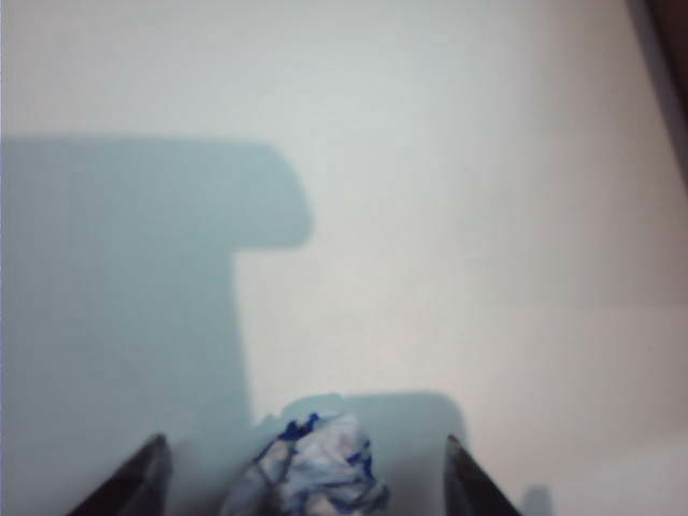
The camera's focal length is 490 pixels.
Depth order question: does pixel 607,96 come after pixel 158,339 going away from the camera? yes
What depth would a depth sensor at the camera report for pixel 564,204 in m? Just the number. 0.134
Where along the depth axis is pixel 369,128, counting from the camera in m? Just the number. 0.130
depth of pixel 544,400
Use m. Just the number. 0.128
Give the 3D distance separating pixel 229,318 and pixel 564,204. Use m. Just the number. 0.094
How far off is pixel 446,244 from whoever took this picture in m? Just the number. 0.129
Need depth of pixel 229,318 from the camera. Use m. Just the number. 0.120
